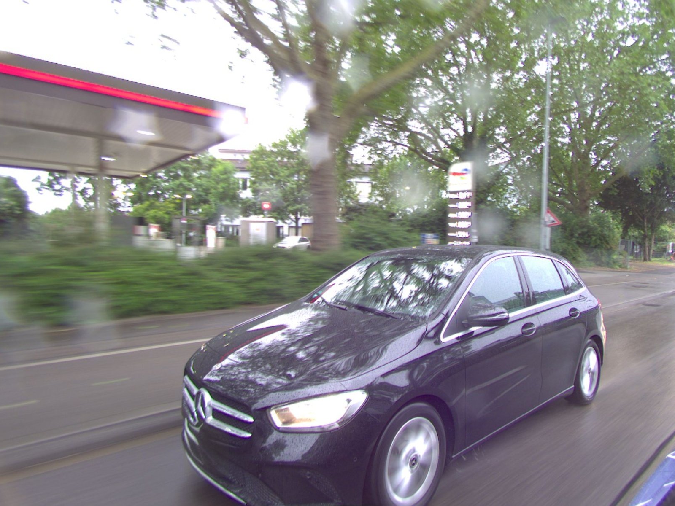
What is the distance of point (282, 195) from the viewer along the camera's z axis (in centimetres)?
4490

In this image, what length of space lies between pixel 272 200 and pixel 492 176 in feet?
74.1

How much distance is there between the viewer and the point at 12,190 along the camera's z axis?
3299 cm

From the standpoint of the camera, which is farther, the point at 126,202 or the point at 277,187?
the point at 126,202

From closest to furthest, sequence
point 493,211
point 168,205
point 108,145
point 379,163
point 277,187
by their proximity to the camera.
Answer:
point 108,145, point 493,211, point 379,163, point 168,205, point 277,187

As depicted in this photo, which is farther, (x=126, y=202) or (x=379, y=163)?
(x=126, y=202)

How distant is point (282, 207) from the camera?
146 ft

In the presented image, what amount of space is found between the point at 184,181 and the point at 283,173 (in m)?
9.86

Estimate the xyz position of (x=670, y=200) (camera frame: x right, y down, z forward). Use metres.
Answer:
(29.87, -4.59, 36.99)

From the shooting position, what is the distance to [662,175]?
34.5m

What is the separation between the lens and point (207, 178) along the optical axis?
45299 mm

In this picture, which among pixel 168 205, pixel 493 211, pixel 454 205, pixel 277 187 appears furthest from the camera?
pixel 277 187

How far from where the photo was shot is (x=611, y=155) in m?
33.3

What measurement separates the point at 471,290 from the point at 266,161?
45073 millimetres

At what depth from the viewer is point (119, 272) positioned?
24.0 ft

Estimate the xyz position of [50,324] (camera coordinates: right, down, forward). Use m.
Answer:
(-4.27, 1.03, 6.33)

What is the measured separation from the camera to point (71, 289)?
6604 mm

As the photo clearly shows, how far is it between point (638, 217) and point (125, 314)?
4574 centimetres

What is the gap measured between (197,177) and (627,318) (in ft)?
164

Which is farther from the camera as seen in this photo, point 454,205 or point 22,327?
point 454,205

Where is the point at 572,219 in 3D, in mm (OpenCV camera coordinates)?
(17395, -2349, 30619)

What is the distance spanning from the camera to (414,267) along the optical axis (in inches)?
178

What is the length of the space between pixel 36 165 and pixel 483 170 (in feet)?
92.6
